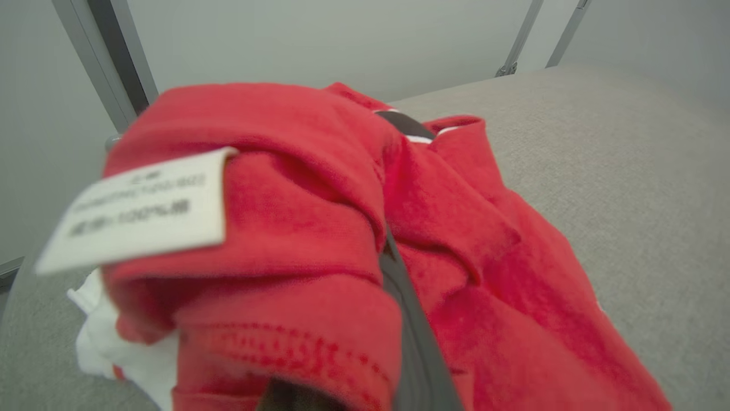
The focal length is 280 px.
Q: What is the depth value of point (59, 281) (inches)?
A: 5.9 inches
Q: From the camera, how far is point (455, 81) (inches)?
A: 32.6 inches
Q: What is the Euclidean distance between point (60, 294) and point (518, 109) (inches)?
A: 16.5 inches
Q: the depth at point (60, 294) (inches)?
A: 5.6 inches
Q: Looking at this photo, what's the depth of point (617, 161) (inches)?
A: 9.7 inches
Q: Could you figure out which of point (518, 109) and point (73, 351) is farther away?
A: Point (518, 109)
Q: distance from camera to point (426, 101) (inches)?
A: 13.2 inches
